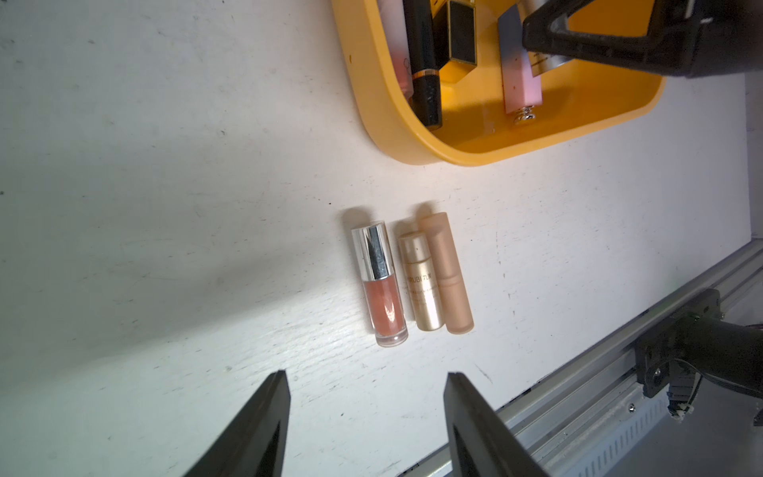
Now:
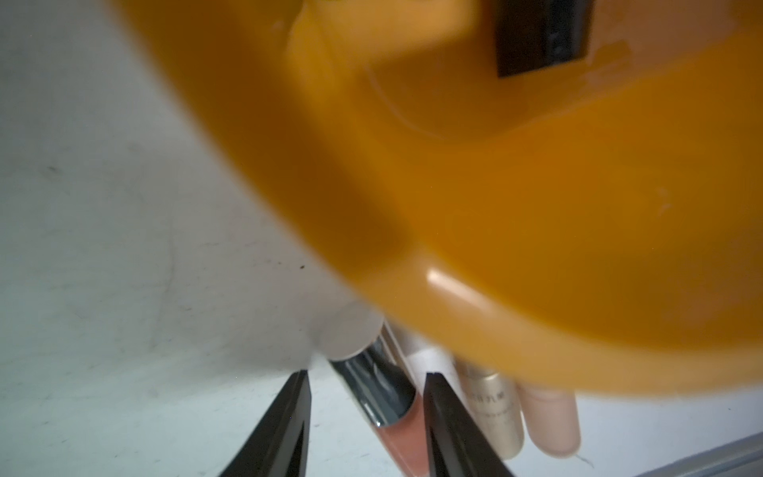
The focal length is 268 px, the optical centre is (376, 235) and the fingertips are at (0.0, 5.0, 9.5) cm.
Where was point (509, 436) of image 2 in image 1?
[433, 310]
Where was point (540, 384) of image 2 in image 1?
[446, 273]
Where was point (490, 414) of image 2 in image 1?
[421, 291]
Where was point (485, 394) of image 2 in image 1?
[418, 275]
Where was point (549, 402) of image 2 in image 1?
[452, 286]
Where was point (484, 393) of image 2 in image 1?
[418, 274]
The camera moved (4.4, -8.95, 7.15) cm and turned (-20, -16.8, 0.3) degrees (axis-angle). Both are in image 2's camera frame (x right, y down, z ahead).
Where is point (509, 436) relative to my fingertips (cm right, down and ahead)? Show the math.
Same point in image 1: (433, 310)
Lens distortion: small
Without the rotation = (433, 310) rotated by (20, 16.8, -0.3) degrees = (520, 216)
Disparity in y = 216 - 436 = -220 px
Pixels from centre = 216 - 235 = -19 px
Depth = (focal length * move down - pixels from centre * move ahead) / disparity = (268 * (-8.95) - (-19) * 7.15) / (-220) = (-2398.6 - (-135.85)) / (-220) = -2262.75 / (-220) = 10.3 cm
Right of the camera ~ 5.1 cm
Down from the camera ~ 7.3 cm
Offset = (right, down, depth) - fingertips = (5.1, 7.3, 10.3) - (0.0, 5.0, 9.5) = (5.1, 2.3, 0.8) cm
Between the fingers? no
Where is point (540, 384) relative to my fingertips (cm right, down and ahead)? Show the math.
Same point in image 1: (446, 273)
Lens distortion: small
Without the rotation = (446, 273) rotated by (20, 16.8, -0.3) degrees = (542, 176)
Disparity in y = 176 - 384 = -208 px
Pixels from centre = 176 - 235 = -59 px
Depth = (focal length * move down - pixels from centre * move ahead) / disparity = (268 * (-8.95) - (-59) * 7.15) / (-208) = (-2398.6 - (-421.85)) / (-208) = -1976.75 / (-208) = 9.5 cm
Right of the camera ~ 5.8 cm
Down from the camera ~ 5.0 cm
Offset = (right, down, depth) - fingertips = (5.8, 5.0, 9.5) - (0.0, 5.0, 9.5) = (5.8, 0.0, 0.0) cm
Between the fingers? no
